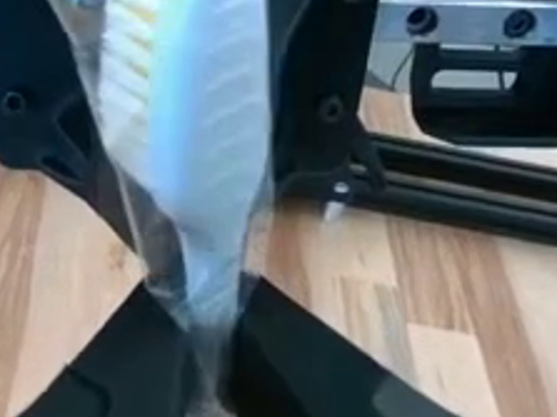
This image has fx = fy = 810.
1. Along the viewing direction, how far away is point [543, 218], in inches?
24 inches
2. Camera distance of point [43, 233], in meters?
0.48 meters
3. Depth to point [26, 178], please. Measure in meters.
0.52 meters
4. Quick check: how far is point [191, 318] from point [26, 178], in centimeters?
45 centimeters
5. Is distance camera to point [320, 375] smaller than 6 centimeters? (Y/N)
N
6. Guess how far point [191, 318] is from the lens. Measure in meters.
0.09 meters
